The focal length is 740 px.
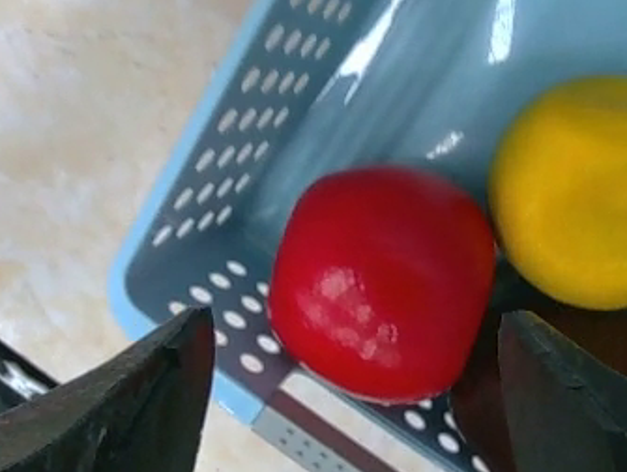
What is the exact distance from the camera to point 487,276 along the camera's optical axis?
233 mm

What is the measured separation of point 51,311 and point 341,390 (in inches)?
6.61

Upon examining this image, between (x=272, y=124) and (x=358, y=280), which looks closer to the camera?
(x=358, y=280)

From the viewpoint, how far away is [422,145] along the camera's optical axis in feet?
0.930

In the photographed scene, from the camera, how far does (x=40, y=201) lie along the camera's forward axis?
0.339 metres

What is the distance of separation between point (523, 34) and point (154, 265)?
15.6cm

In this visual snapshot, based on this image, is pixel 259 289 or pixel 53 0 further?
pixel 53 0

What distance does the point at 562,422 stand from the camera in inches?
3.90

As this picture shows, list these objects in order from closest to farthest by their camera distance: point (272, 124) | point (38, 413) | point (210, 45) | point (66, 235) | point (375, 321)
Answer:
point (38, 413)
point (375, 321)
point (272, 124)
point (210, 45)
point (66, 235)

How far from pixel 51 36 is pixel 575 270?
0.779 feet

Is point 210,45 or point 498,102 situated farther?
point 210,45

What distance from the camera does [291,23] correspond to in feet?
0.735

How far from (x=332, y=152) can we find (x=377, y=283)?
86 mm

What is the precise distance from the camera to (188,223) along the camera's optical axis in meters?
0.259

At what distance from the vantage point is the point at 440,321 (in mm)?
223

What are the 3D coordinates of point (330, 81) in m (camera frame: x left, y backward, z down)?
(-0.007, -0.286, -0.061)

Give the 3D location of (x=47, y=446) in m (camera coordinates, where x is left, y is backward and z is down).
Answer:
(0.027, -0.078, 0.021)

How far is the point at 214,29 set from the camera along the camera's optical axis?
11.82 inches

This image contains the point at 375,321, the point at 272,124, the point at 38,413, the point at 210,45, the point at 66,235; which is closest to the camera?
the point at 38,413

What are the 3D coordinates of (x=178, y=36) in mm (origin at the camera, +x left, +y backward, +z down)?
(55, -305, -82)

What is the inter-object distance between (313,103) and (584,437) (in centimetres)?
21.7

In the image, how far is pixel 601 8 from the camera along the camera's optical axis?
25.6 centimetres

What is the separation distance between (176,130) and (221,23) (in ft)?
0.159
